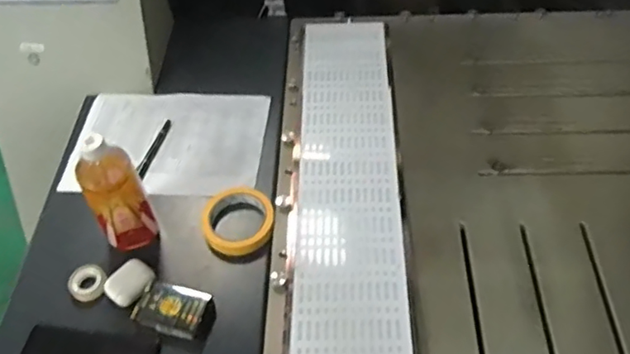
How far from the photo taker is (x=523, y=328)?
673 mm

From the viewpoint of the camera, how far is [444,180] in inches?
32.49

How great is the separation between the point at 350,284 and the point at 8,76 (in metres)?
0.686

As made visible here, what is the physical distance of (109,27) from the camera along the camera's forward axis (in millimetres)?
933

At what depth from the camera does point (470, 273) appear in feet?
2.382

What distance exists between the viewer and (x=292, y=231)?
774 mm

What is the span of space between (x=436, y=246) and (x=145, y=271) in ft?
1.243

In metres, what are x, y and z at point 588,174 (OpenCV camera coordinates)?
(0.383, -0.003, 0.810)

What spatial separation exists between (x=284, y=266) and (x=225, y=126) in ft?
0.943

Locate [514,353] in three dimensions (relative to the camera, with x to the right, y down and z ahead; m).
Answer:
(0.226, 0.200, 0.654)

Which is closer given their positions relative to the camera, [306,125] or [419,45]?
[306,125]

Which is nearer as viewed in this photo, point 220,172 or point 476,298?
point 476,298

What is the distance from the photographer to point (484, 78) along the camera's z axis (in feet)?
3.017

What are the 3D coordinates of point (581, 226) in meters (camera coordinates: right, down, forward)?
(0.349, 0.064, 0.756)

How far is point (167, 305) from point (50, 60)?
0.502 m

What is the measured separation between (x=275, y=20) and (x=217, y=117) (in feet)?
0.896

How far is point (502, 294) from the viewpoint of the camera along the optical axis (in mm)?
701

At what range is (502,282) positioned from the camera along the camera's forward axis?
28.08 inches

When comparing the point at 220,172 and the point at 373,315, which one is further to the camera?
the point at 220,172

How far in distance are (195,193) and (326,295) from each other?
259 mm

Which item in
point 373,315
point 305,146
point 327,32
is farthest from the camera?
point 327,32

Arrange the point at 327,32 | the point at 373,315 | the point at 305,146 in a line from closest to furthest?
the point at 373,315, the point at 305,146, the point at 327,32

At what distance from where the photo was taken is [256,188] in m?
0.834
